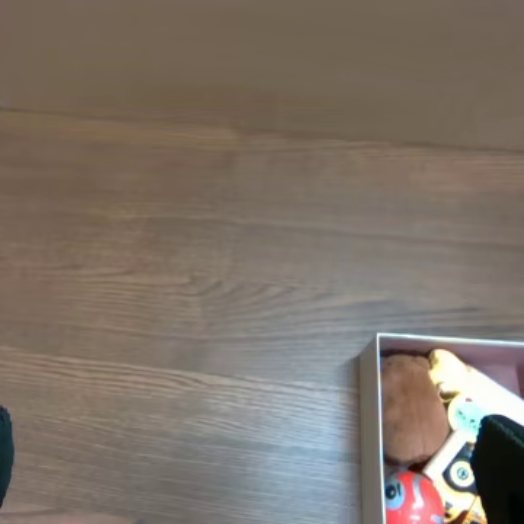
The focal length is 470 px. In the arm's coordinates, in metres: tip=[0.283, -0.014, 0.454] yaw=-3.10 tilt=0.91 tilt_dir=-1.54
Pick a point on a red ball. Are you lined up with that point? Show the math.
Red ball: at (424, 502)
Spot straight below the gripper: (237, 480)
Gap right in the image ≈ 0.169 m
Gap up in the image ≈ -0.019 m
Image right, in the arm's axes = (cos(yaw), sin(yaw)) = (cos(-3.10), sin(-3.10)) = (-0.999, -0.042)
Image up, in the arm's axes = (-sin(yaw), cos(yaw)) = (0.042, -0.999)
Move = gap right × image right + gap up × image up = 0.169 × (-0.999, -0.042) + (-0.019) × (0.042, -0.999) = (-0.170, 0.012) m
Goal = tip + move = (0.283, -0.014) + (-0.170, 0.012) = (0.113, -0.002) m
Distance to move = √((-0.170)² + 0.012²) = 0.170 m
Lined up (within 0.02 m)? 0.170 ≥ 0.02, so no
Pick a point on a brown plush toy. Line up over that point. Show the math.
Brown plush toy: at (414, 409)
Spot straight below the gripper: (237, 480)
Gap right in the image ≈ 0.175 m
Gap up in the image ≈ 0.065 m
Image right, in the arm's axes = (cos(yaw), sin(yaw)) = (cos(-3.10), sin(-3.10)) = (-0.999, -0.042)
Image up, in the arm's axes = (-sin(yaw), cos(yaw)) = (0.042, -0.999)
Move = gap right × image right + gap up × image up = 0.175 × (-0.999, -0.042) + 0.065 × (0.042, -0.999) = (-0.172, -0.072) m
Goal = tip + move = (0.283, -0.014) + (-0.172, -0.072) = (0.111, -0.086) m
Distance to move = √((-0.172)² + (-0.072)²) = 0.186 m
Already lined up (within 0.02 m)? 0.186 ≥ 0.02, so no
